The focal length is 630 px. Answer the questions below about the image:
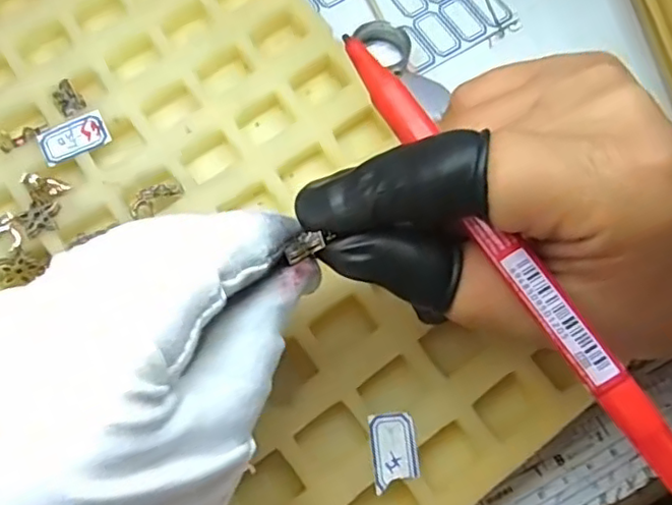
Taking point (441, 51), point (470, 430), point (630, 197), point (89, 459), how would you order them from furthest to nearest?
point (441, 51), point (470, 430), point (630, 197), point (89, 459)

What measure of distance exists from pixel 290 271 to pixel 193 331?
35 millimetres

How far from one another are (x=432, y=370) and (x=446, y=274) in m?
0.061

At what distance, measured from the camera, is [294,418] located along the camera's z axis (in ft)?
0.660

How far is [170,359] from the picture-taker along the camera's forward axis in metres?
0.119

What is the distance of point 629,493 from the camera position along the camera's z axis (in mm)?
218

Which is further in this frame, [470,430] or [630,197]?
[470,430]

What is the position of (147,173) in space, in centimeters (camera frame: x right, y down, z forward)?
(-6.8, -2.8, 22.5)

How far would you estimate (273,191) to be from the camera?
0.746 feet

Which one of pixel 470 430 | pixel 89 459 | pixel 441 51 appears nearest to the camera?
pixel 89 459

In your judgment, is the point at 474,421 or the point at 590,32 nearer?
the point at 474,421

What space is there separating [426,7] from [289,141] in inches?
3.80

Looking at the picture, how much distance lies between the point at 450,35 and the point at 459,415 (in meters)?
0.161

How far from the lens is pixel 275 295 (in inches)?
5.90

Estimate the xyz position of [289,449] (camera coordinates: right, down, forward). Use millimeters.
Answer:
(-15, 62, 198)

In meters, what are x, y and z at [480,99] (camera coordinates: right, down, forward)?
(0.041, -0.044, 0.182)

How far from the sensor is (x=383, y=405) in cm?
20.7

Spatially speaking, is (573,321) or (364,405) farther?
(364,405)

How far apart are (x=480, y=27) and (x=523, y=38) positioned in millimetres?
19

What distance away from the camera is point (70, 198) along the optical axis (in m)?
0.219

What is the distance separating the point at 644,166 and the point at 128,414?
0.370 ft

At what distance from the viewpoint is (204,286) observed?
12.5 cm

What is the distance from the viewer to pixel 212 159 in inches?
9.12
